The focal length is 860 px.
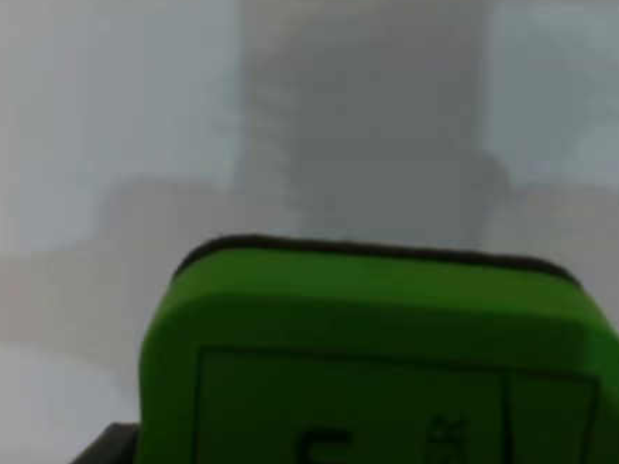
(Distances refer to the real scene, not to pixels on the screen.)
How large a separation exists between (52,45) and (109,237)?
0.048 m

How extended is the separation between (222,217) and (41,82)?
5.2 cm

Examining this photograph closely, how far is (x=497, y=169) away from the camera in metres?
0.194

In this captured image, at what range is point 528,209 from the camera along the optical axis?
19.7 cm

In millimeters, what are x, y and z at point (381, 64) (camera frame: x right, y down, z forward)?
(16, -37, 188)

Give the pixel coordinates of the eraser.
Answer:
(391,412)

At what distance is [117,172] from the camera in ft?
0.686

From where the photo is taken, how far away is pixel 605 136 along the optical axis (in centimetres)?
18.7

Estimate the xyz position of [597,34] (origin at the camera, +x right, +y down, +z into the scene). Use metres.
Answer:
(0.060, -0.041, 0.179)

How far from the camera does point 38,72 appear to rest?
20.2 cm

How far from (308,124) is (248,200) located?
2.5 centimetres

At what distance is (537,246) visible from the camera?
0.201m

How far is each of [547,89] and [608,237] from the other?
0.039 m

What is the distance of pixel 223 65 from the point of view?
0.637ft

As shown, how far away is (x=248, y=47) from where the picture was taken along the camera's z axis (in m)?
0.192
